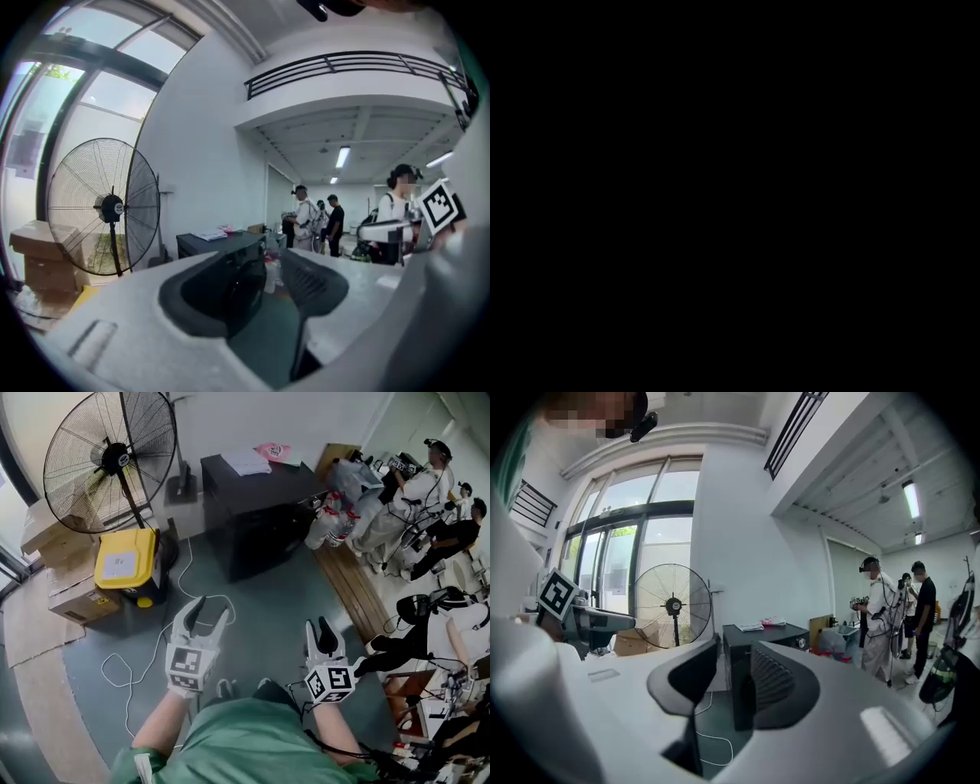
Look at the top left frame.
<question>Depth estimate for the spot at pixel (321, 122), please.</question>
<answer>About 64.9 inches.</answer>
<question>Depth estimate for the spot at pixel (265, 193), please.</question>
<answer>About 100.6 inches.</answer>
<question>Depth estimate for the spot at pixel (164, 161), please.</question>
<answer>About 36.8 inches.</answer>
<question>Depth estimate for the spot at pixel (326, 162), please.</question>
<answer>About 126.3 inches.</answer>
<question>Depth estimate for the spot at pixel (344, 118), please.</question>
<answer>About 53.5 inches.</answer>
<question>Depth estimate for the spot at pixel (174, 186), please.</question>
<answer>About 40.2 inches.</answer>
